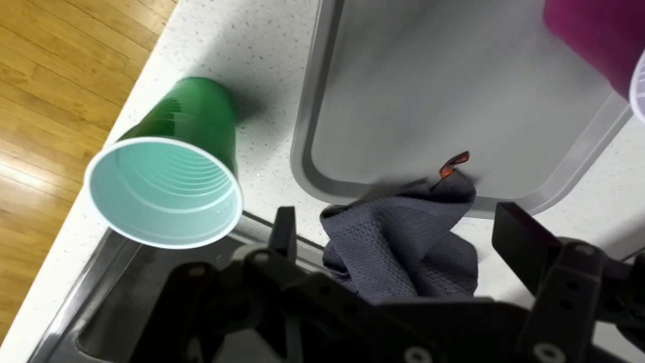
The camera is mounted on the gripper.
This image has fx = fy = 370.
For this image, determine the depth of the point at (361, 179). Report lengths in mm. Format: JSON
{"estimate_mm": 383}
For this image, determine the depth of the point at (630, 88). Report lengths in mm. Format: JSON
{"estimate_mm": 214}
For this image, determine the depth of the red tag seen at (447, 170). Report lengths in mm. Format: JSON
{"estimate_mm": 380}
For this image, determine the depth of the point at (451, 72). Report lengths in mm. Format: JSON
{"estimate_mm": 314}
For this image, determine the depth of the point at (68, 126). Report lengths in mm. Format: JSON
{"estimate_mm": 1245}
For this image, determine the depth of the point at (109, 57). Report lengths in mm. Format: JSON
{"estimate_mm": 1120}
